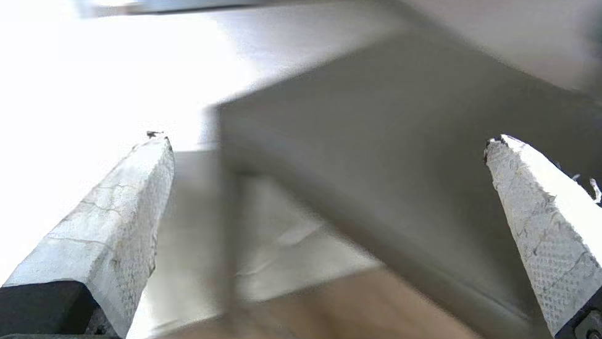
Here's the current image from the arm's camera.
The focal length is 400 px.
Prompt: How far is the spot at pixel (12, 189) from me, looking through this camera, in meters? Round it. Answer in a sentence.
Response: In camera coordinates, the spot at pixel (12, 189) has a depth of 1.05 meters.

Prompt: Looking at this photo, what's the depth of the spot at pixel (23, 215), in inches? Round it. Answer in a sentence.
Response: The estimated depth of the spot at pixel (23, 215) from the camera is 39 inches.

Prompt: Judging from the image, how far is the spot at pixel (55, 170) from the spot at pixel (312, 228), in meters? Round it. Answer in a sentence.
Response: The estimated distance from the spot at pixel (312, 228) to the spot at pixel (55, 170) is 0.74 meters.

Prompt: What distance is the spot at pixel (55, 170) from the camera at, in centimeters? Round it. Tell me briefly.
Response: The spot at pixel (55, 170) sits 112 centimeters from the camera.

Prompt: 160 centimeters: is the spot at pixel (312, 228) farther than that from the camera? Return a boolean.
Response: False

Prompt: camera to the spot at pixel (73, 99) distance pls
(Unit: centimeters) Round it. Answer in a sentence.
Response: The spot at pixel (73, 99) appears at a camera distance of 138 centimeters.

